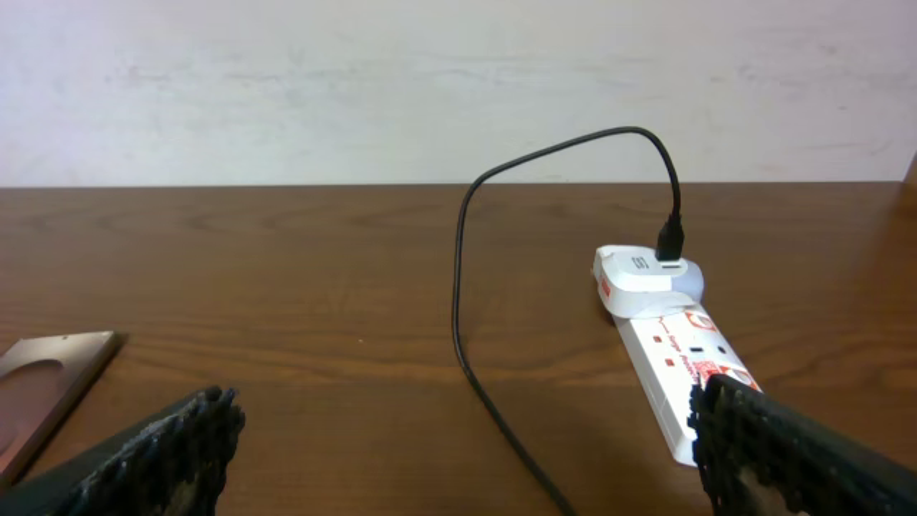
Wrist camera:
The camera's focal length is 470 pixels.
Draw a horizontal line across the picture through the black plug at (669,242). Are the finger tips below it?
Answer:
Yes.
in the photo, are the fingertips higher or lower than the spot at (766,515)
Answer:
In the photo, the fingertips appear higher than the spot at (766,515).
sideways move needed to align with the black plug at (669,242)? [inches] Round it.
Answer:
Maybe 6 inches to the right.
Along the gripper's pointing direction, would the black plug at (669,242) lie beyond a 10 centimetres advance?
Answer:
yes
